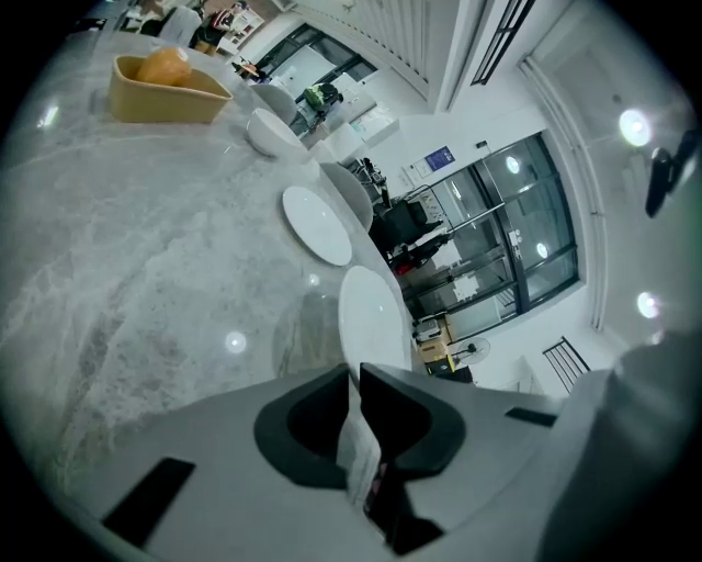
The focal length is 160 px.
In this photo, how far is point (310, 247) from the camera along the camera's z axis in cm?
20.6

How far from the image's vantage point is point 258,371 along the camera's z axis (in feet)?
0.323

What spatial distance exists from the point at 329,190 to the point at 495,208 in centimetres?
348.9

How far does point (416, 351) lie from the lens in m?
2.837

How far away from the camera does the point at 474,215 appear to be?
2.504 m

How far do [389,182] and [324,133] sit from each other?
135.7cm

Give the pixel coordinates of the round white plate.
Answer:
(372, 319)

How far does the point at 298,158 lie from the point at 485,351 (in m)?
4.596

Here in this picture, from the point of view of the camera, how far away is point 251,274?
12.9 centimetres

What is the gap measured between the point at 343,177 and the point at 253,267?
0.500 meters

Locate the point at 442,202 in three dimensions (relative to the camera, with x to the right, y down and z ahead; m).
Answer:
(1.661, -1.464, 2.588)

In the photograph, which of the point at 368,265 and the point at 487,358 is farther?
the point at 487,358

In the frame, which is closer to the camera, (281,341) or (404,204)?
(281,341)

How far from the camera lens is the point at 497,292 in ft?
9.419

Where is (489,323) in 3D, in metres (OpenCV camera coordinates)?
(3.273, 0.940, 3.159)

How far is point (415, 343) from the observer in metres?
2.968

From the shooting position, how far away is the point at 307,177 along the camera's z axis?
0.323 meters

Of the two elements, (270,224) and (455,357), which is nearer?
(270,224)
